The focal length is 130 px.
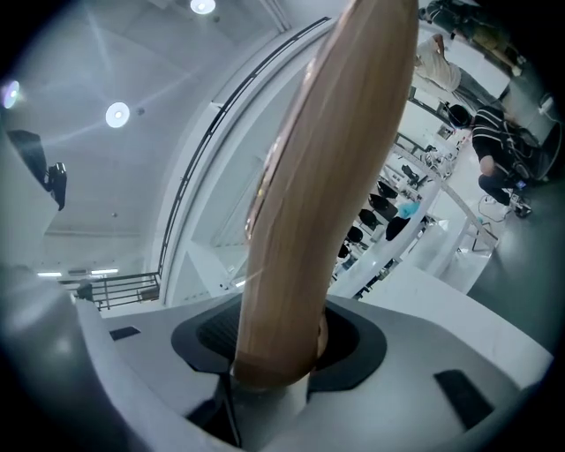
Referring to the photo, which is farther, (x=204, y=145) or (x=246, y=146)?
(x=204, y=145)

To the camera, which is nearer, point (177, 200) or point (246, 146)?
point (246, 146)

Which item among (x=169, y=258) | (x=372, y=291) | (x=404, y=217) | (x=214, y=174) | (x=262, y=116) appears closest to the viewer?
(x=372, y=291)

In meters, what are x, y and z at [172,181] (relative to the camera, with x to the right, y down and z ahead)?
(-2.969, -1.242, 2.982)

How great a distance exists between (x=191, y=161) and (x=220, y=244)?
1.806m

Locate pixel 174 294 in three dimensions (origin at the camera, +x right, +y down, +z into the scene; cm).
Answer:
(-214.7, 137.2, 210.4)

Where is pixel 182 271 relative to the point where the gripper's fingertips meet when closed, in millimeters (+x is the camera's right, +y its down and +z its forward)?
(-1674, 715, 1814)

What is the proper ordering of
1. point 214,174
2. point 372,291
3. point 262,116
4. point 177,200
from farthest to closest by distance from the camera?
point 177,200 > point 214,174 > point 262,116 > point 372,291

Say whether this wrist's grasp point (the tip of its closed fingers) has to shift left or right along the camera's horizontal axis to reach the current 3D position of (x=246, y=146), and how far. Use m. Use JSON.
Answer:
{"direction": "left", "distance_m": 0.389}

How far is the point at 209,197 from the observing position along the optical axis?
149.4 centimetres

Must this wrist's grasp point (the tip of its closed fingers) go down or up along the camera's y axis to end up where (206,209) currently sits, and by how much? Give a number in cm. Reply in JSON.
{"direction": "up", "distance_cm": 26.7}

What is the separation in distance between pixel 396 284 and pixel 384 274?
1.528 meters

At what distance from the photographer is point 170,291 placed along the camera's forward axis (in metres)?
2.149

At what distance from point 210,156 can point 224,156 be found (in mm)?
203

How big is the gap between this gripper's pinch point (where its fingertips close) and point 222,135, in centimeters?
180.2

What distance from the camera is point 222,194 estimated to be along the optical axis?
1.624m

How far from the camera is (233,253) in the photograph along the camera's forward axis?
9.602 feet

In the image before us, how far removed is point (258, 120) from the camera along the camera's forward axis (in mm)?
1230

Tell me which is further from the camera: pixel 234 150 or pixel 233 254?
pixel 233 254

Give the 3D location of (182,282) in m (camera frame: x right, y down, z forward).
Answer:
(-1.851, 1.046, 2.076)

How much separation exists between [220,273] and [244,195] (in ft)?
4.422

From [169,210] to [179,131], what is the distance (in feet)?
7.622

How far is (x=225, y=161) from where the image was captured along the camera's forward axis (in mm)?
1378

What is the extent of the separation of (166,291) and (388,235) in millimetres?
3982

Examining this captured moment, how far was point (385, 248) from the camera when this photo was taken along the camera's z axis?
0.880m

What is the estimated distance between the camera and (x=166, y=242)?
2.649 meters

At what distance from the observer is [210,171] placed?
1510 millimetres
